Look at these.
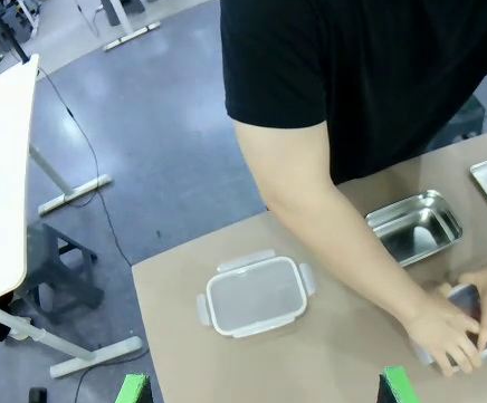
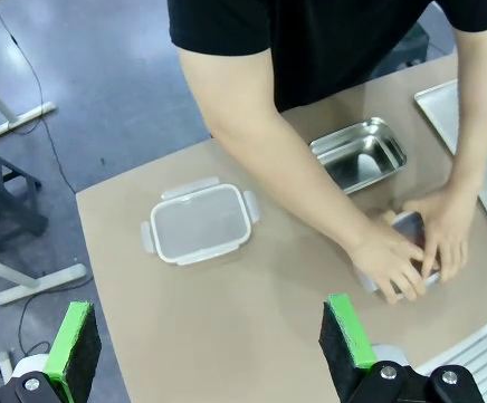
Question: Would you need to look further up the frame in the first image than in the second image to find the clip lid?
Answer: no

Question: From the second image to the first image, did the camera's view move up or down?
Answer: up

